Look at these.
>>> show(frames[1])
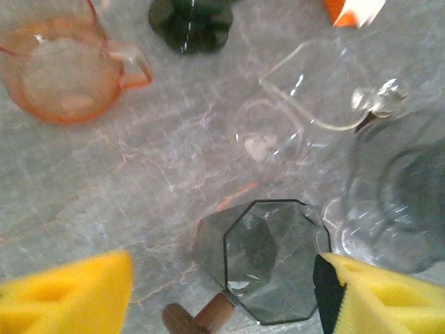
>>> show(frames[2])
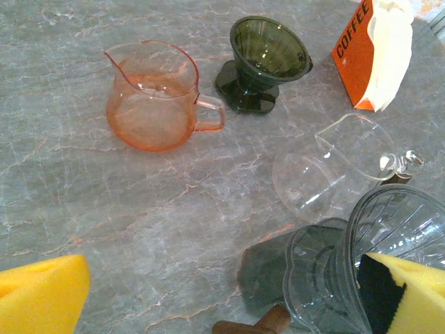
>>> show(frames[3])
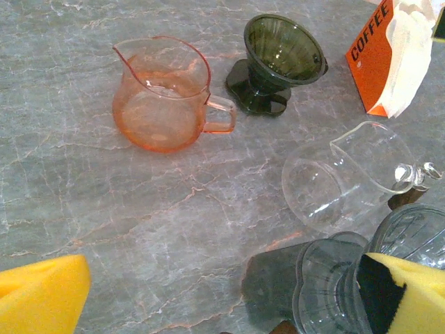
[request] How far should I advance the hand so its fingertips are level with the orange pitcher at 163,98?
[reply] About 17 cm.
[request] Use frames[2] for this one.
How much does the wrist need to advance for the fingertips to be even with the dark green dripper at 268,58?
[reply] About 34 cm.
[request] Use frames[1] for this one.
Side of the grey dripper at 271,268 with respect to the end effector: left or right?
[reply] Right.
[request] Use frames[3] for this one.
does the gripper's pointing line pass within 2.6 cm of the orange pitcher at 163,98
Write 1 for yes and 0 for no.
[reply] 0
